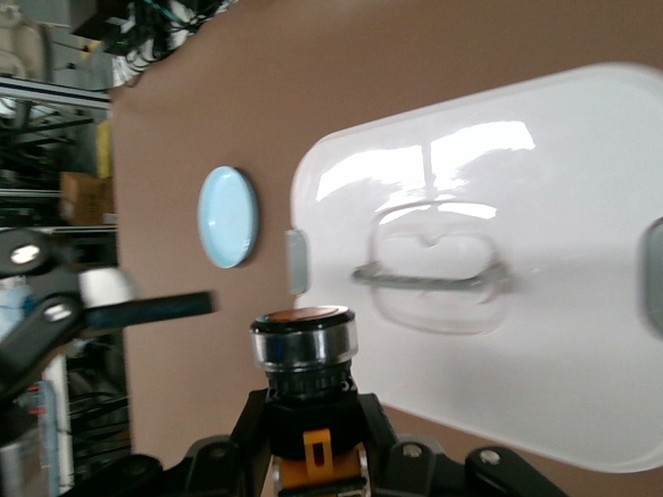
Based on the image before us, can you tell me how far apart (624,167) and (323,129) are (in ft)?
1.476

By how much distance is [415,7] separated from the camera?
504mm

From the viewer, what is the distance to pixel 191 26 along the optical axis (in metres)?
0.887

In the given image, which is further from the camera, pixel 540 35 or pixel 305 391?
pixel 540 35

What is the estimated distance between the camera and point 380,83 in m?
0.547

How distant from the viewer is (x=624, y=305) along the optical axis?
9.19 inches

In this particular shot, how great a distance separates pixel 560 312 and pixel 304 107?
0.500 m

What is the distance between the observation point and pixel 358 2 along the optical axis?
56.8 centimetres

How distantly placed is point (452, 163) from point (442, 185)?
17mm

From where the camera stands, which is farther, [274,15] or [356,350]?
[274,15]

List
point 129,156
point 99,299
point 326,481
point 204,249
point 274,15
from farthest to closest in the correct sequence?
1. point 129,156
2. point 204,249
3. point 274,15
4. point 99,299
5. point 326,481

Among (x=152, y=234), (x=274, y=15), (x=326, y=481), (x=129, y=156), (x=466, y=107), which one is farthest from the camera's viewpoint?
(x=129, y=156)

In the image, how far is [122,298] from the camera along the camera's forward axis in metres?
0.186

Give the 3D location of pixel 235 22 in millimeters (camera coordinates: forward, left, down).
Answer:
(784, 169, -400)

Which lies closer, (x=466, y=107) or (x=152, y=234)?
(x=466, y=107)

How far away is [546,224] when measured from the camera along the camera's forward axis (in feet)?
0.860

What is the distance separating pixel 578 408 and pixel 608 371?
0.031m

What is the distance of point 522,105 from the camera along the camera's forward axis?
0.268 metres

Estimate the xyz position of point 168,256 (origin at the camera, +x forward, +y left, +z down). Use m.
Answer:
(1.047, 0.383, 0.019)

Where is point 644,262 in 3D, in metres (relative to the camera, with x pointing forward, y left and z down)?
(0.226, -0.165, 0.007)

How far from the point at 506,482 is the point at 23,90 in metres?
1.466

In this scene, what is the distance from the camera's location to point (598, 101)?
0.239 metres

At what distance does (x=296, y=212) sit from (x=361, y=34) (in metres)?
0.282
